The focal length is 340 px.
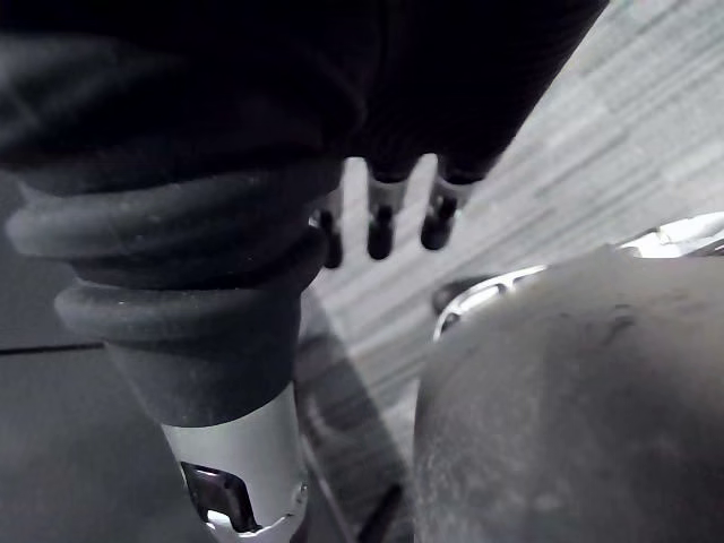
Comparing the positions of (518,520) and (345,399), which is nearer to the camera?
(518,520)

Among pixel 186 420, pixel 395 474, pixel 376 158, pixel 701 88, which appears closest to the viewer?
pixel 186 420

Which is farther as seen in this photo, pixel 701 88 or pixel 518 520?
pixel 701 88

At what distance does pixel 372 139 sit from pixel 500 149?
0.156 feet

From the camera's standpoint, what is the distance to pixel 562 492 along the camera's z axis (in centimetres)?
6.6

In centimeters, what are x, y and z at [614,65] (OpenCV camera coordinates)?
(37.0, -31.3, 48.0)

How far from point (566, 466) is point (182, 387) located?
7.5cm

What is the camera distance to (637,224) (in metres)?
0.478

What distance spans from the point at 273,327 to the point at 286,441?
0.101 feet

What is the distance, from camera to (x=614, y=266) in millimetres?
113

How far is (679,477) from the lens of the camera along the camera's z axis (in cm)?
5.7

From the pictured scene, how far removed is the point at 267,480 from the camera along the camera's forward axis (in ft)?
0.246

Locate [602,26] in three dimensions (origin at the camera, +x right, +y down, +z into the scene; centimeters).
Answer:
(35.6, -37.2, 48.3)

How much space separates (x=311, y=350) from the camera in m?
0.676

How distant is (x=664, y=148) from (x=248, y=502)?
638 millimetres

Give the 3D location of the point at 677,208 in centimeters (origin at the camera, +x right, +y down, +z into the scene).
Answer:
(43.8, -10.4, 46.0)

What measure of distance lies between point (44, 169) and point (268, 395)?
51 mm

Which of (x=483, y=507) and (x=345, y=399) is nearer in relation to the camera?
(x=483, y=507)

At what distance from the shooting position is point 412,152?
0.330 feet

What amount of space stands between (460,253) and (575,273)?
46.0 centimetres

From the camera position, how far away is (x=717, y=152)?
0.441m

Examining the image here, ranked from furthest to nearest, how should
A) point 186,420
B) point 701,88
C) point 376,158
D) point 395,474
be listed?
point 395,474 → point 701,88 → point 376,158 → point 186,420

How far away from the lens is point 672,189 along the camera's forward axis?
0.461 m
